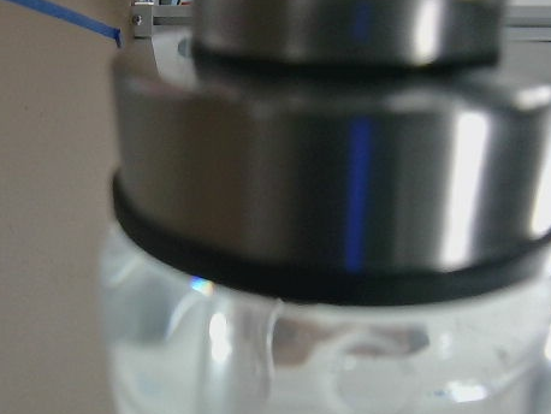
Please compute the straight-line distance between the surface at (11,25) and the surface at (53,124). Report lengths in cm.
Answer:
8.1 cm
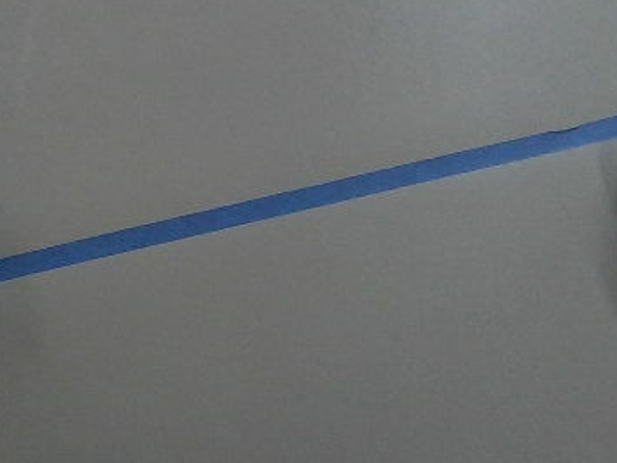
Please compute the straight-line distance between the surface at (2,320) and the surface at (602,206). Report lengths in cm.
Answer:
27.1 cm
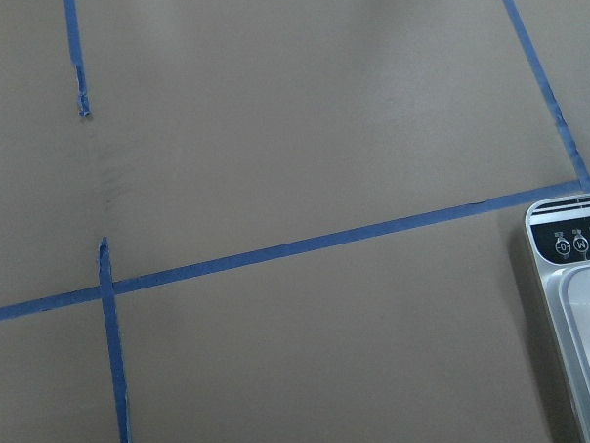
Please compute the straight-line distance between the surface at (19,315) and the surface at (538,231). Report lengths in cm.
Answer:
40.3 cm
